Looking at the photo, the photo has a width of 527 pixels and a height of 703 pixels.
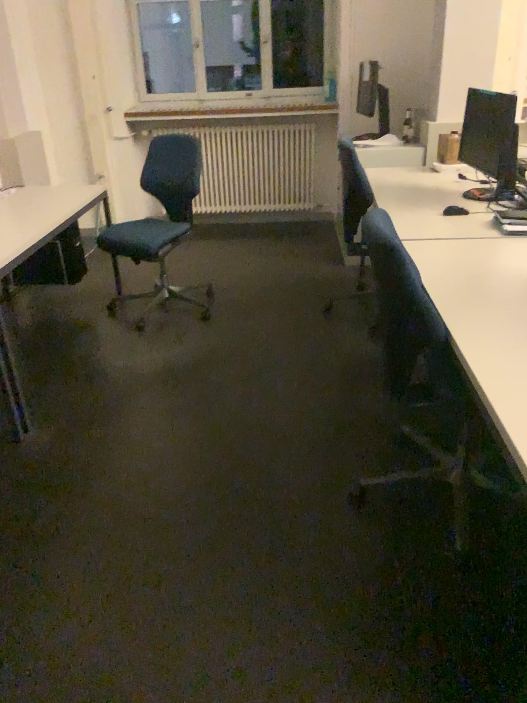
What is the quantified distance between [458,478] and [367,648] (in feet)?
2.41

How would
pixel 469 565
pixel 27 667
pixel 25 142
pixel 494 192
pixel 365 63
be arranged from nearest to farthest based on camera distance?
pixel 27 667 → pixel 469 565 → pixel 494 192 → pixel 25 142 → pixel 365 63

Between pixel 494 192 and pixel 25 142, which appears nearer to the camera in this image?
pixel 494 192

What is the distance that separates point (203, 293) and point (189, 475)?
1776 millimetres

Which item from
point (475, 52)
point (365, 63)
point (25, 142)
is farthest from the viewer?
point (365, 63)

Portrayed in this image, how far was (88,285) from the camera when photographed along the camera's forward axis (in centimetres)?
408

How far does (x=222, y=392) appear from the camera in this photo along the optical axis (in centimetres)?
273

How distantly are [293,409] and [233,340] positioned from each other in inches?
29.6

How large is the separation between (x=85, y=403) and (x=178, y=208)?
4.46 ft

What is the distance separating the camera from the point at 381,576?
1735 mm

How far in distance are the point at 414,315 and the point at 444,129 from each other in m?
2.47

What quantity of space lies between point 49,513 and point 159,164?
2.19 m

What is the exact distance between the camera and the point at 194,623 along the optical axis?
1.62m

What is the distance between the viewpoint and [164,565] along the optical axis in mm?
1809

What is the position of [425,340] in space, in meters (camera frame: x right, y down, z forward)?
(0.45, -0.01, 1.63)

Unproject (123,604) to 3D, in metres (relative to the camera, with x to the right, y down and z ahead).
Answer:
(-0.40, 0.75, 1.69)

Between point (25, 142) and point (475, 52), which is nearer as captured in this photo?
point (475, 52)

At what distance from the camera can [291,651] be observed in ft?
5.05

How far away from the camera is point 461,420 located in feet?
6.63

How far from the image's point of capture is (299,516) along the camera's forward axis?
1980mm

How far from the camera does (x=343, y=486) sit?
210cm

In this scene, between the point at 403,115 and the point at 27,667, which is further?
the point at 403,115

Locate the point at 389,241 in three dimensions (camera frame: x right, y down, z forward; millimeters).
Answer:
(341, -273, 1563)
